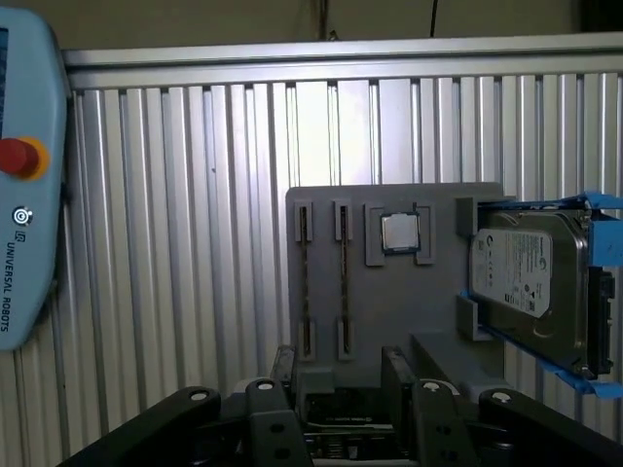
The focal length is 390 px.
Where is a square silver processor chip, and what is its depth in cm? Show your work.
Location: (399, 226)
Edge pixels: (400, 213), (400, 253)
Span in pixels = 253 − 213 = 40 px
Physical span ≈ 3.7 cm
Distance from the camera = focal length × physical span ÷ span in pixels = 390 × 3.7 ÷ 40 = 36.1 cm
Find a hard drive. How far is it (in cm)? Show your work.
Location: (541, 296)
Edge pixels: (540, 357), (543, 208)
Span in pixels = √((543 − 540)² + (357 − 208)²) = 149 px
Physical span ≈ 10.2 cm
Distance from the camera = focal length × physical span ÷ span in pixels = 390 × 10.2 ÷ 149 = 26.7 cm
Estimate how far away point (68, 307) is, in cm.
37.2
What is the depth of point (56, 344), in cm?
37.8
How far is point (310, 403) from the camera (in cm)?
32.5
